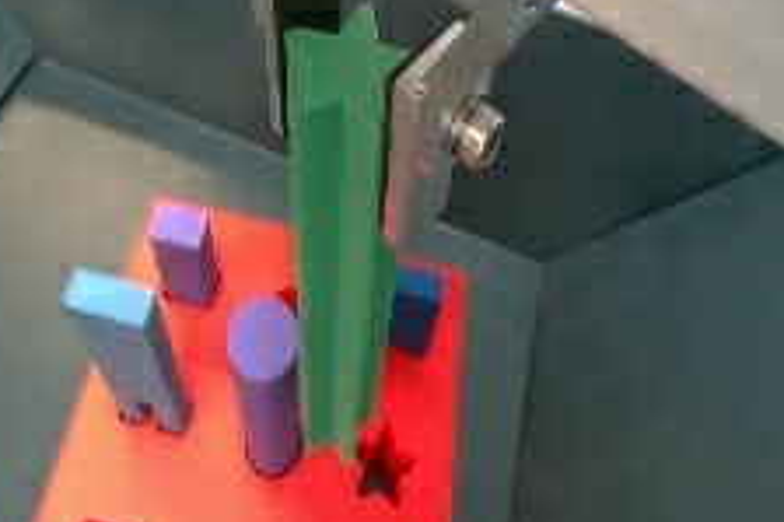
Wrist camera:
Prompt: Which way, right or left, should you tell someone standing in front of the camera and facing it to turn so the short blue block seen at [124, 327] is straight ahead?
Response: right

Prompt: If the purple cylinder seen at [264, 338] is the target, which direction of camera turn would worsen the aim, right or left?
Response: right

